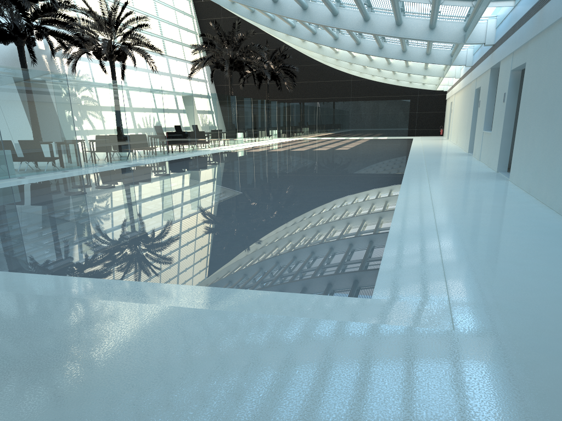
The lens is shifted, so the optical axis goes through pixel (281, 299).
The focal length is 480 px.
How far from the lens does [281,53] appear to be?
115 feet

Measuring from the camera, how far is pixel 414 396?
7.49ft

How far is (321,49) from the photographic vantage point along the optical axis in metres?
25.8

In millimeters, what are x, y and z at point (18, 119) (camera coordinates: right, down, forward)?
(-6733, -4621, 12293)

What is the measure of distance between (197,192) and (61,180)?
4772 mm

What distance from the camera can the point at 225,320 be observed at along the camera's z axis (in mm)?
3197

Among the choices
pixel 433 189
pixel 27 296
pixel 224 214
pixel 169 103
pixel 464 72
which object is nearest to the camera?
pixel 27 296

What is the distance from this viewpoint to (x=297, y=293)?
3800 millimetres

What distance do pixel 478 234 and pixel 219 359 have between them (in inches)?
155

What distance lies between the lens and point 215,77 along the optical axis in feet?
132

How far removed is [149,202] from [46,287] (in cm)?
473

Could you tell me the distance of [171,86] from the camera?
109 feet

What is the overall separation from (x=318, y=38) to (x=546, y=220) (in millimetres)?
17366

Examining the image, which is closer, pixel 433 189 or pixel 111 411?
pixel 111 411

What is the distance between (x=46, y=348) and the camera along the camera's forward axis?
2.83 metres

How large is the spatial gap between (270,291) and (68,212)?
5046mm

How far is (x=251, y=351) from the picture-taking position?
108 inches

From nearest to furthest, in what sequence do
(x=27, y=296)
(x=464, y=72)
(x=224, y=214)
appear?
(x=27, y=296), (x=224, y=214), (x=464, y=72)

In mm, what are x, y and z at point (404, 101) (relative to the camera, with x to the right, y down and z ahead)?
(9230, -14832, 35845)

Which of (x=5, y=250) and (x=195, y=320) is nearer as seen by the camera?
(x=195, y=320)

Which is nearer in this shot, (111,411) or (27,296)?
(111,411)

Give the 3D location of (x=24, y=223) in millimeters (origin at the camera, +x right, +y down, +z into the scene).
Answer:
(-3613, -1075, 6753)

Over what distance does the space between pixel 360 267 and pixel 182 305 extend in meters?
1.76
